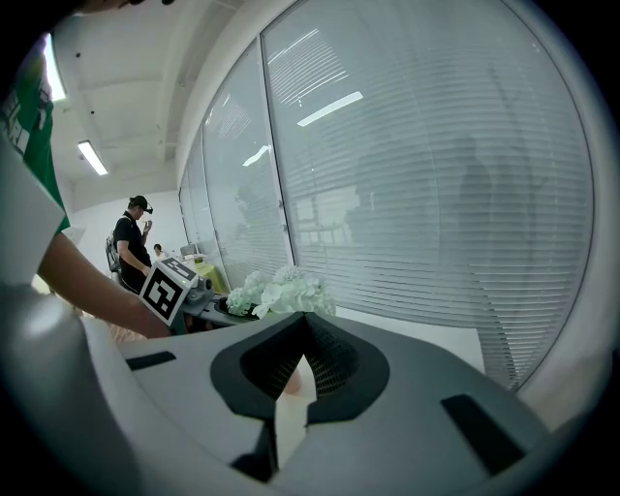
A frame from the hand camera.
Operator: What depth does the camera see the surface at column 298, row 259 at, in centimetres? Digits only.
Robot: 65.4
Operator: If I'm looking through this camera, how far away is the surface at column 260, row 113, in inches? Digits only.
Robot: 22.4
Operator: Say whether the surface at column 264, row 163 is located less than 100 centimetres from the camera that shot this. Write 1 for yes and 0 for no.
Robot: 1
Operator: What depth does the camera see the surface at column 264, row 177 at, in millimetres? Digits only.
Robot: 653
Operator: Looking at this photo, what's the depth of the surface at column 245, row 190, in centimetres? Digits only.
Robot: 79.0
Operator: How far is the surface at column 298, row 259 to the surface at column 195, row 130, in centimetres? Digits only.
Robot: 213.1
